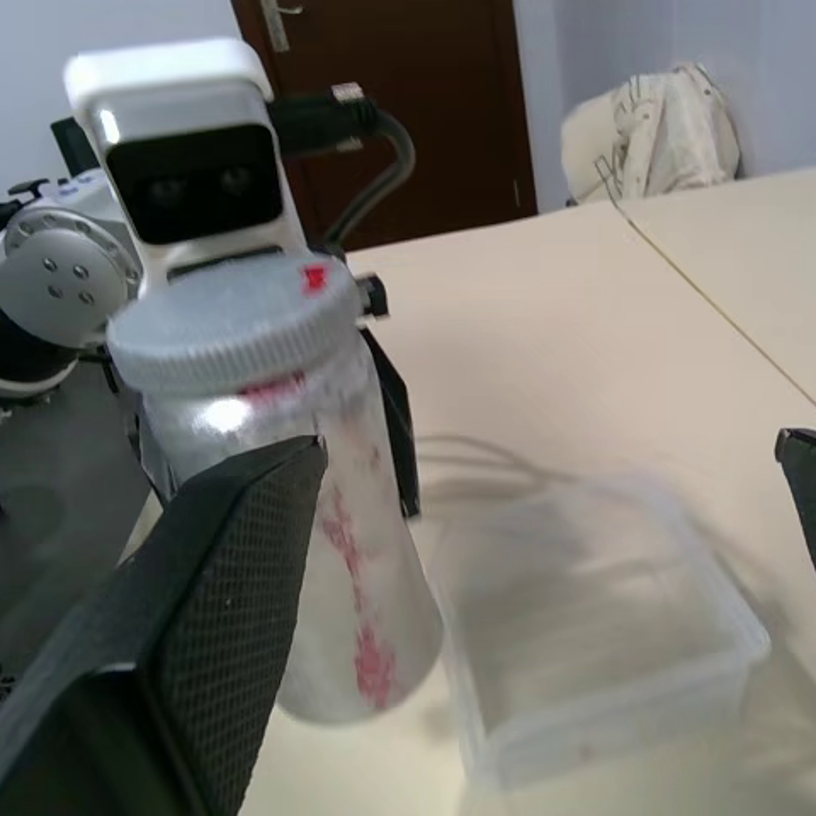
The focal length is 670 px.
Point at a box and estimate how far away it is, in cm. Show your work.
Location: (589, 621)
Edge pixels: (449, 665), (727, 574)
Apparent size = sqrt((727 - 449)**2 + (665 - 574)**2) = 293 px
Real size ~ 12.3 cm
Depth = focal length * real size / apparent size = 670 * 12.3 / 293 = 28.1 cm
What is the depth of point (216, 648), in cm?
6.4
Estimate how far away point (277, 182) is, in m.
0.179
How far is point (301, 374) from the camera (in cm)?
12.9
